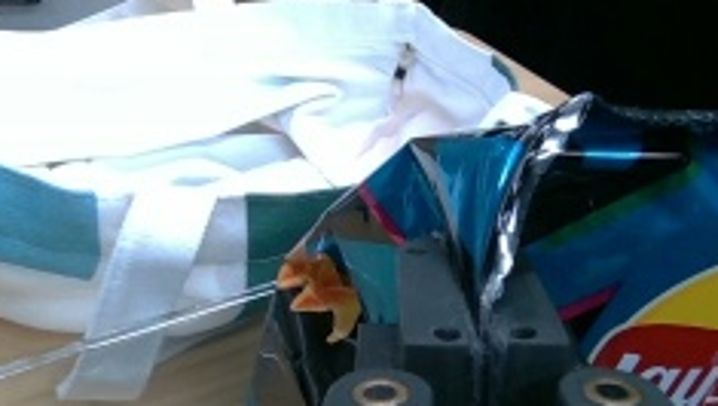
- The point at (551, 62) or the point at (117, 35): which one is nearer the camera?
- the point at (117, 35)
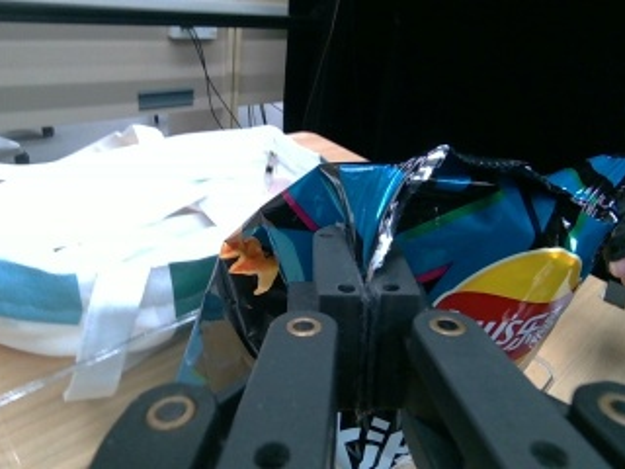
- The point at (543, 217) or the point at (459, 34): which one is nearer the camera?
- the point at (543, 217)
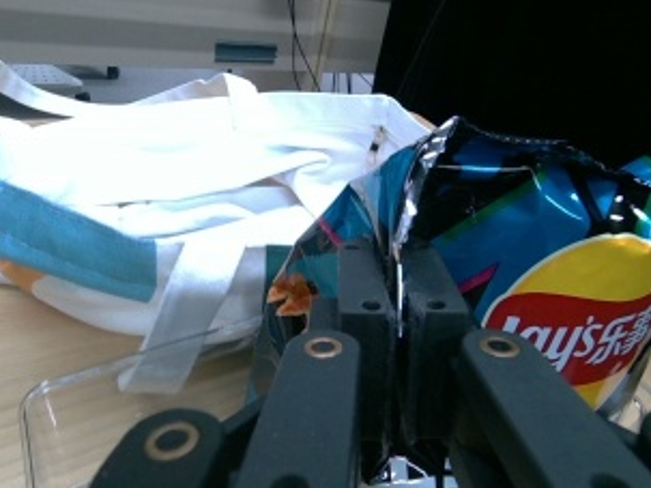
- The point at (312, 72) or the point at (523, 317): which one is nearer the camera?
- the point at (523, 317)
